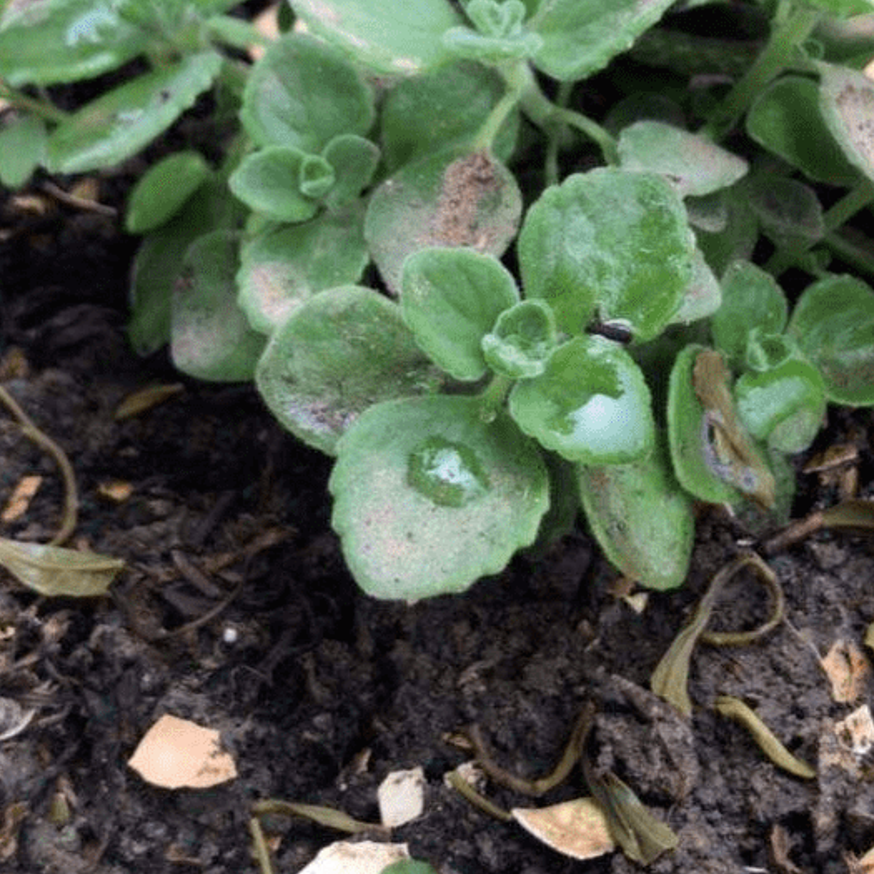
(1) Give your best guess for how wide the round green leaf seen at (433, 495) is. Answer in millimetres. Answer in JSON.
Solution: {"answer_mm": 27}
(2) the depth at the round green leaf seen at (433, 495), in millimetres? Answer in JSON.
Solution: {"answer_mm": 327}
